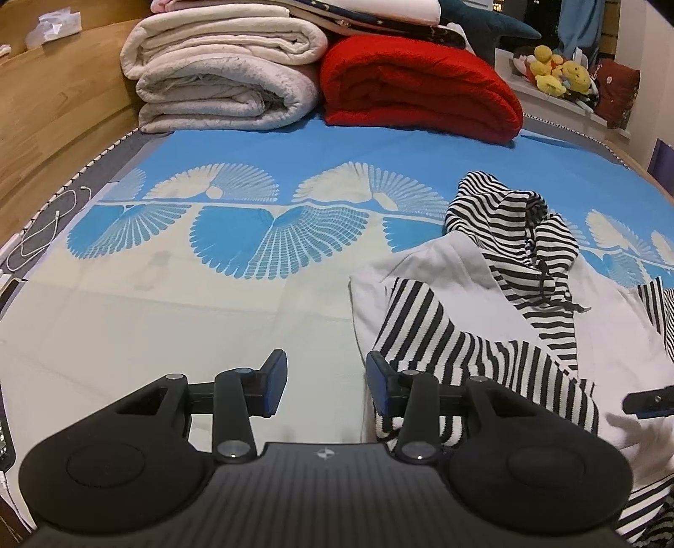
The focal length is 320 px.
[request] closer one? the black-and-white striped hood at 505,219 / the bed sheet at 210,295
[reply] bed sheet
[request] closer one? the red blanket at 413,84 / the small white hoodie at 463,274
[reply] small white hoodie
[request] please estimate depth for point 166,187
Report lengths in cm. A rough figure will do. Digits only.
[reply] 54
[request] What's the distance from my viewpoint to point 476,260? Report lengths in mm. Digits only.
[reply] 340
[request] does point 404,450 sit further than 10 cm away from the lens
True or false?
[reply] false
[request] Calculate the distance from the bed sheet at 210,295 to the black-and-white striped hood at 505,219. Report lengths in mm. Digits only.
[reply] 440
